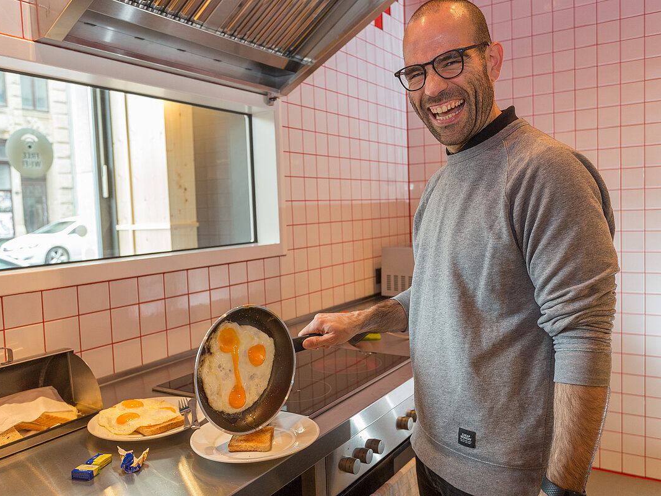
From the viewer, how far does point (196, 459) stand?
1064 mm

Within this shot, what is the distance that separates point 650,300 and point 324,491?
2.02 m

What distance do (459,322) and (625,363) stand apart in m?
2.05

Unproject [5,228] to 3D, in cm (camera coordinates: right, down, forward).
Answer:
(-103, -6, 166)

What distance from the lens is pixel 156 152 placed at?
7.12 feet

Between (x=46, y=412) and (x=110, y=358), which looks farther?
(x=110, y=358)

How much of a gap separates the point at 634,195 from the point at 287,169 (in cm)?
166

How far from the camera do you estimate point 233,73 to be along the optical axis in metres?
1.70

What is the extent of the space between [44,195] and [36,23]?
811 mm

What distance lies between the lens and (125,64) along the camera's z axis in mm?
1440

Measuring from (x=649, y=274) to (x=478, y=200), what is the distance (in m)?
1.99

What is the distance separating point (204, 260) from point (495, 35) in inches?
80.5

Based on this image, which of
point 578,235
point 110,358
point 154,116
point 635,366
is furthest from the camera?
point 635,366

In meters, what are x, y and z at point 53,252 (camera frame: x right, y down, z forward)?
(-0.93, 0.02, 1.77)

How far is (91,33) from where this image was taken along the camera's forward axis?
129 centimetres

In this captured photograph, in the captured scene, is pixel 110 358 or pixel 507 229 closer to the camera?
pixel 507 229

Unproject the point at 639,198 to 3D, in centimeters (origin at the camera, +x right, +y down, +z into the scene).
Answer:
(146, -23, 252)

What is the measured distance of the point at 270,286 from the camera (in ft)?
6.75

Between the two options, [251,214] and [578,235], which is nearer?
[578,235]

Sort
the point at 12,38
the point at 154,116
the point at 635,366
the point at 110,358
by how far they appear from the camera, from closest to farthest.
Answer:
1. the point at 12,38
2. the point at 110,358
3. the point at 154,116
4. the point at 635,366

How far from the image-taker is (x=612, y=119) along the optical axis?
2554 millimetres

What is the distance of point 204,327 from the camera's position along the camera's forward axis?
1.79 metres

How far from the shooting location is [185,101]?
1.79 m
